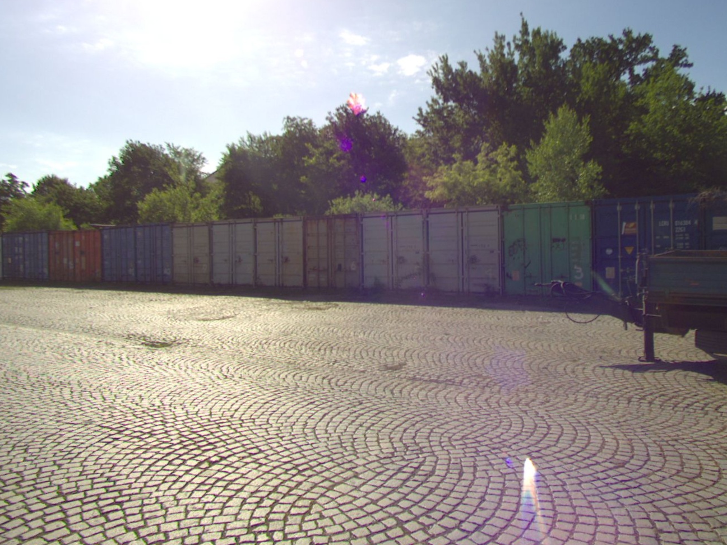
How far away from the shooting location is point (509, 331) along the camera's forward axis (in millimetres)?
9729

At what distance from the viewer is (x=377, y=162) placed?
41.3 metres

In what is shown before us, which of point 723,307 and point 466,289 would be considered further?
point 466,289

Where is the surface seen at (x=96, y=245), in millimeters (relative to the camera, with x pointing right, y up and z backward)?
(-12495, 1264, -27126)

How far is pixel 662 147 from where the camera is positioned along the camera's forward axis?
101 ft

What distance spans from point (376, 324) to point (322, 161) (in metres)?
31.3

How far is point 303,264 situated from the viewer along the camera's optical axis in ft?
64.1

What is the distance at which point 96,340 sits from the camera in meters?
10.9

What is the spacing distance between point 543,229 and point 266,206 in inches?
1551

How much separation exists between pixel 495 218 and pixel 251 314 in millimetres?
7015

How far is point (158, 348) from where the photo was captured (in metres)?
10.2

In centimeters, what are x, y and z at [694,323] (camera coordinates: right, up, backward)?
(400, -60, -653)

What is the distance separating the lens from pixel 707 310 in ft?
23.0

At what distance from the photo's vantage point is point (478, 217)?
15.7 m

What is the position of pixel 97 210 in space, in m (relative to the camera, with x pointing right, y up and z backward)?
(-29.28, 6.69, -63.48)

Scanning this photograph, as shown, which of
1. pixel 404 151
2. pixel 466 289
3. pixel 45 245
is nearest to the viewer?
pixel 466 289

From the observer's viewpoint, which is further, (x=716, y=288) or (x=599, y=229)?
(x=599, y=229)

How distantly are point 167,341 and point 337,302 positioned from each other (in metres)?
5.99

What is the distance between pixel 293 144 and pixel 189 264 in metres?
27.8

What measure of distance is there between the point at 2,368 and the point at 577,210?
12301mm

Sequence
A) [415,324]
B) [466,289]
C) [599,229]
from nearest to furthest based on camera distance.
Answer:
[415,324] → [599,229] → [466,289]

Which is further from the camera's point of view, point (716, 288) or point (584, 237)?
point (584, 237)

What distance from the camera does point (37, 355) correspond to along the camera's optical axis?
348 inches
